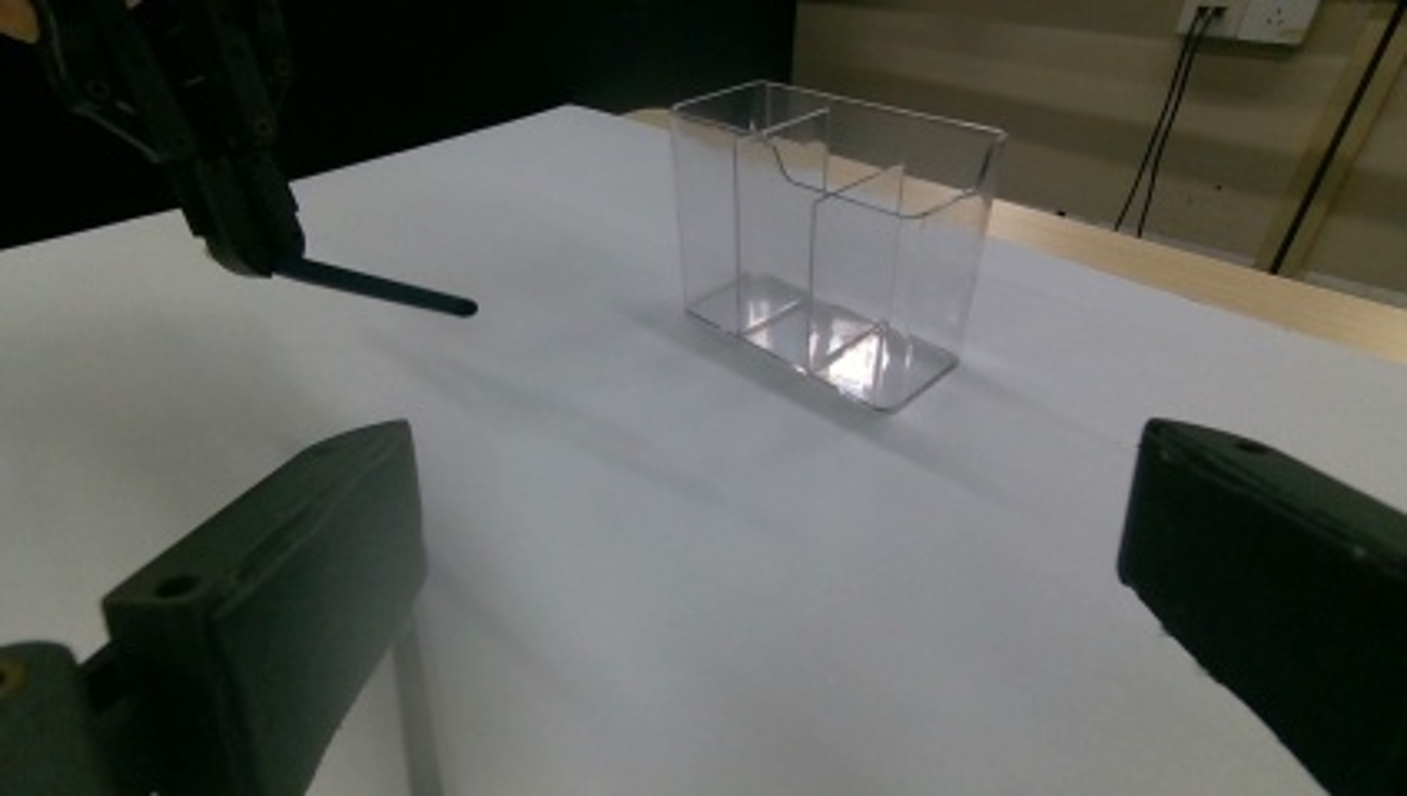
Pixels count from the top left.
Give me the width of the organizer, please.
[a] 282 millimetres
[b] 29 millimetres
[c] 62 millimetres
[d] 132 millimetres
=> d
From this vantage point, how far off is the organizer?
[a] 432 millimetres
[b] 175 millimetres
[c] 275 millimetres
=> c
